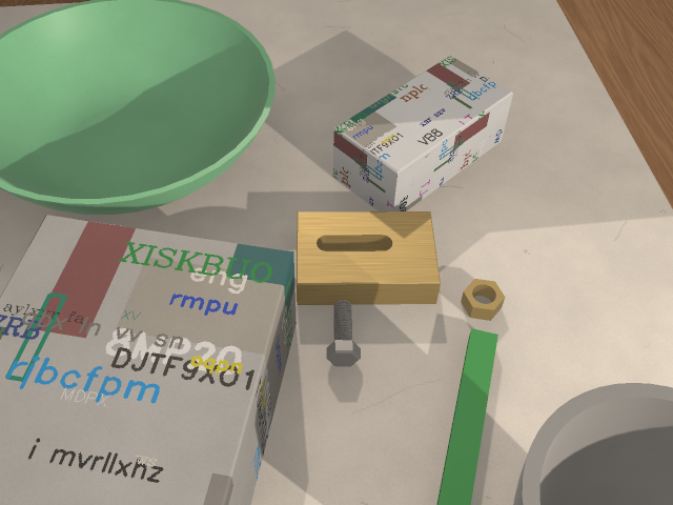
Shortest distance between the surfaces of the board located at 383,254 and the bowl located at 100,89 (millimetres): 37
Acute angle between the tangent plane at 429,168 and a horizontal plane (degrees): 90
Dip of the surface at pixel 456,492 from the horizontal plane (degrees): 0
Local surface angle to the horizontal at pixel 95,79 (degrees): 37
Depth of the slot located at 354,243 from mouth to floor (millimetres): 10
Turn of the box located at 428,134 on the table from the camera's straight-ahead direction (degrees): 45
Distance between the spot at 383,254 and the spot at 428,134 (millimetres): 66
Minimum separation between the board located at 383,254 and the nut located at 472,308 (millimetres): 11
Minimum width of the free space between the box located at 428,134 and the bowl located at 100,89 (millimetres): 32
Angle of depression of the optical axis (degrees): 51
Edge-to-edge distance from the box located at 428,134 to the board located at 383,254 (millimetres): 7
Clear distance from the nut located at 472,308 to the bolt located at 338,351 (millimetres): 50
